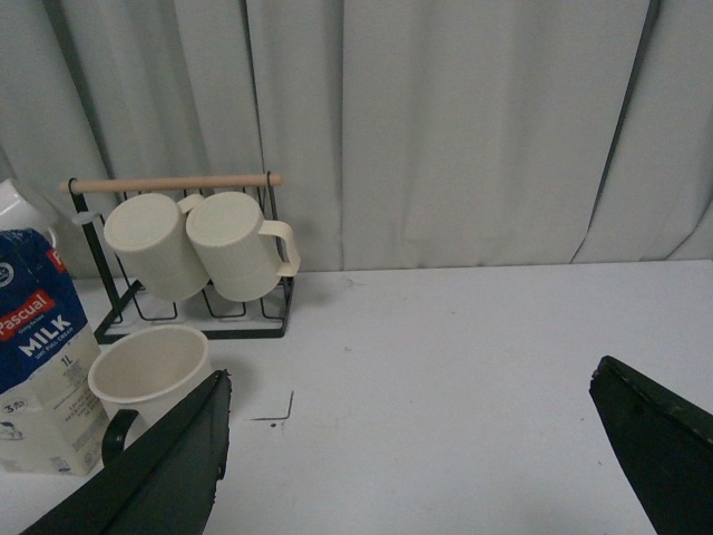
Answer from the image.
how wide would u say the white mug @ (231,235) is Close to 3.3 inches.
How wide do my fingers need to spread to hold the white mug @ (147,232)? 2.7 inches wide.
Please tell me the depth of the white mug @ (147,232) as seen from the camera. The depth is 16.9 inches.
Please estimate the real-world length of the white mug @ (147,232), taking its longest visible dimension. 4.6 inches.
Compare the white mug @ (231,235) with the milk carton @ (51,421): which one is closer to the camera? Pretty sure it's the milk carton.
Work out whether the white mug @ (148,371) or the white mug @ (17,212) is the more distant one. the white mug @ (17,212)
